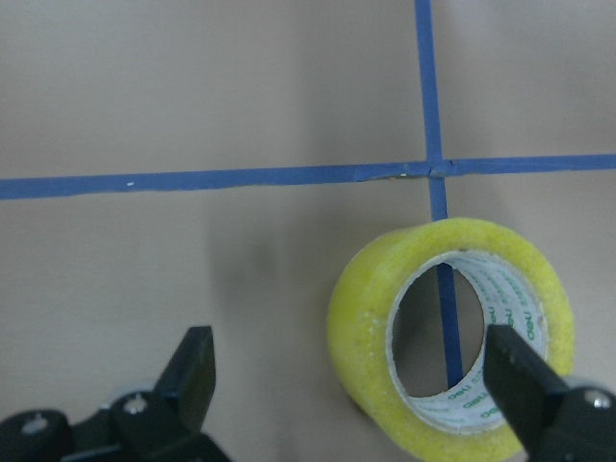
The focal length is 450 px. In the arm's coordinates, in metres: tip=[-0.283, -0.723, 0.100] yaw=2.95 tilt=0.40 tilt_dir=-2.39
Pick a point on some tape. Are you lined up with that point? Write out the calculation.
Tape: pixel (456, 423)
Spot straight below the gripper: (304, 319)
Gap right in the picture ≈ 0.063 m
Gap up in the picture ≈ -0.046 m
Picture right, in the arm's axes = (cos(yaw), sin(yaw)) = (cos(2.95), sin(2.95)) = (-0.982, 0.190)
Picture up, in the arm's axes = (-sin(yaw), cos(yaw)) = (-0.190, -0.982)
Move = gap right × picture right + gap up × picture up = 0.063 × (-0.982, 0.190) + (-0.046) × (-0.190, -0.982) = (-0.053, 0.057) m
New position = tip + move = (-0.283, -0.723) + (-0.053, 0.057) = (-0.336, -0.666) m
Length of the move = √((-0.053)² + 0.057²) = 0.078 m
Lined up (within 0.02 m)? 0.078 ≥ 0.02, so no
